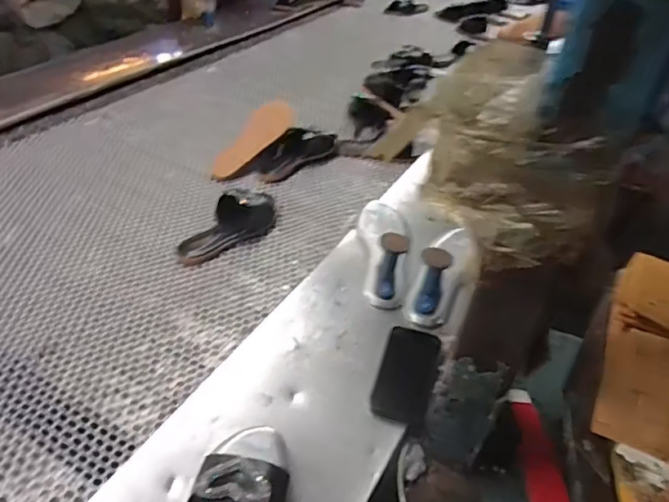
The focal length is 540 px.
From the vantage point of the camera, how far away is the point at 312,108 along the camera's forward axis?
1.462m

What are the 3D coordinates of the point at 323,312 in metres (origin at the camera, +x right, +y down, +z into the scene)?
(-0.018, 0.092, 0.810)

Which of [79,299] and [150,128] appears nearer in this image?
[79,299]

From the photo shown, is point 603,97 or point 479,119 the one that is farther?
point 479,119

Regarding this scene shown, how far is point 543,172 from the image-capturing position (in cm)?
42.9

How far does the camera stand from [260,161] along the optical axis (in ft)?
3.866

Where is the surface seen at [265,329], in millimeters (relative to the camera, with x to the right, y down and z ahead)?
(-99, 112, 764)

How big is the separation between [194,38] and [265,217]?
3.501 feet

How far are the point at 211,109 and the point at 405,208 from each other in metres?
0.611

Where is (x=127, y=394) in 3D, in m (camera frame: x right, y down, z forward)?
(-0.272, 0.188, 0.693)

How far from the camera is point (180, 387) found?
70.8 cm

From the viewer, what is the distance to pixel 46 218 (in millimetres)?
978

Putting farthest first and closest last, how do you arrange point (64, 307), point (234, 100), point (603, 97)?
point (234, 100) > point (64, 307) > point (603, 97)

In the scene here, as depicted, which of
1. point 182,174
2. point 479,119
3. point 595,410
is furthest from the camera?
point 182,174

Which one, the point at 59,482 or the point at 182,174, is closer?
the point at 59,482

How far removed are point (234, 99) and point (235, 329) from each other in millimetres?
809

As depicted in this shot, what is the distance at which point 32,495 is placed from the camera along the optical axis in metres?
0.578

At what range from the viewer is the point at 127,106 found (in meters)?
1.341

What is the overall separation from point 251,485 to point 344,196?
67.4 centimetres

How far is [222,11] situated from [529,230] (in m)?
1.931

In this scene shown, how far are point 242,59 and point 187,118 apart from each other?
41.3cm

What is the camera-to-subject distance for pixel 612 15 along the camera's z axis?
362mm

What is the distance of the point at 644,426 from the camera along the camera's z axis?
0.537 metres
